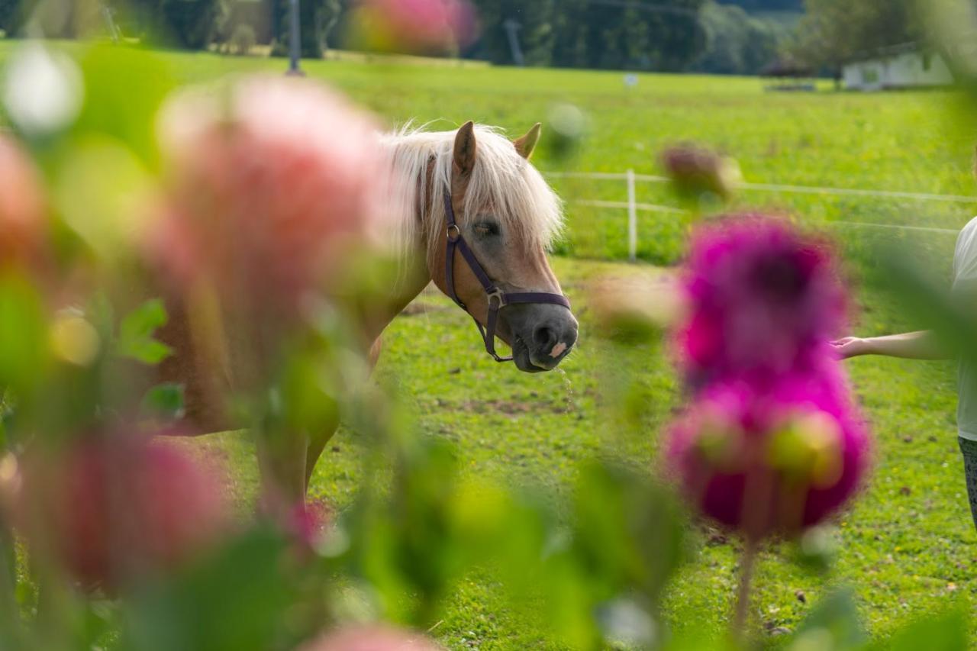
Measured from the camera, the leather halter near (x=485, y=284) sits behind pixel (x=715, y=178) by 8.2 feet.
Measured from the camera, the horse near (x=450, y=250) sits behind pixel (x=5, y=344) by 9.0 feet.
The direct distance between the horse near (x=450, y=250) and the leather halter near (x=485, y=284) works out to 0.5 feet.
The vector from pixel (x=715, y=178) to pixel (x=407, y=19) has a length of 1.5 feet.
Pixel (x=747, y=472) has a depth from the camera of 6.6 feet.
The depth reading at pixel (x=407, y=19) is 6.8 feet.
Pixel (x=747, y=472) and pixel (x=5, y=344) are 3.1 feet apart.
